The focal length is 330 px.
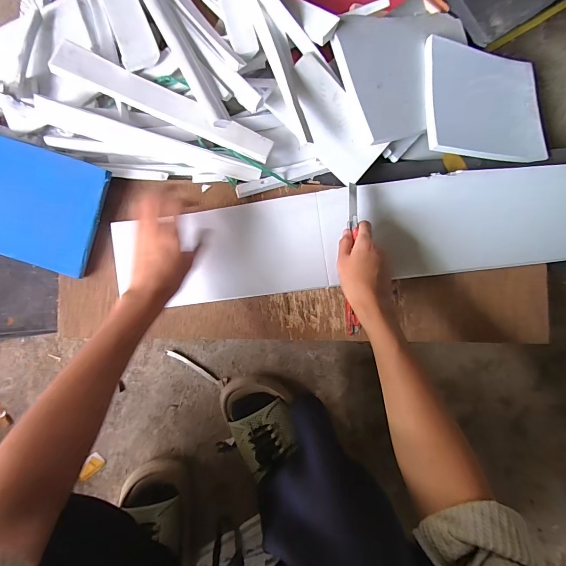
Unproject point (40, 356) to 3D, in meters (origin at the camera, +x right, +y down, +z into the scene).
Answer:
(-0.381, 0.115, 0.516)

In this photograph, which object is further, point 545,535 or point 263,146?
point 545,535

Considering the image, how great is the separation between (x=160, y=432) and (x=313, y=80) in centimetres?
56.7

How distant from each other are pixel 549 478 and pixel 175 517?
2.009 feet

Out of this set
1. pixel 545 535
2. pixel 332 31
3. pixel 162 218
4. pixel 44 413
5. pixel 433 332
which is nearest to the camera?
pixel 44 413

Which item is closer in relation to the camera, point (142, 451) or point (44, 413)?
point (44, 413)

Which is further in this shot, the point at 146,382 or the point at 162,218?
the point at 146,382

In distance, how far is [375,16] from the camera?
45.6 cm

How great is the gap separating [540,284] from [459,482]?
35.4cm

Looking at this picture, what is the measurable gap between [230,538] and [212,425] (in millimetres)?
169

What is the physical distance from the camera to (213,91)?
1.321ft

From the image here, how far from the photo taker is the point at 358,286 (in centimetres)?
37.7

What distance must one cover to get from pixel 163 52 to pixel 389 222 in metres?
0.371

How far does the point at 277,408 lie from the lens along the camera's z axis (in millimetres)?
501

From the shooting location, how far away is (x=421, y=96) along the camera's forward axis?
0.463 meters

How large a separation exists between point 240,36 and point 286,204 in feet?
0.736

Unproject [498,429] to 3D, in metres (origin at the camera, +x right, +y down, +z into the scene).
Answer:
(0.362, 0.245, 0.551)

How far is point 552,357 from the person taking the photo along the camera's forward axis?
56.2 centimetres

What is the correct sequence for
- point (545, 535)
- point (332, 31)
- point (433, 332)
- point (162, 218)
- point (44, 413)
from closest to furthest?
point (44, 413) < point (162, 218) < point (332, 31) < point (433, 332) < point (545, 535)

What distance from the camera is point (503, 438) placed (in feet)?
1.802

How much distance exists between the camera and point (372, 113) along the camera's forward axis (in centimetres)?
43.8

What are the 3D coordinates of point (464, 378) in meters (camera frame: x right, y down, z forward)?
(0.307, 0.162, 0.558)

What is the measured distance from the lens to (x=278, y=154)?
1.586 feet
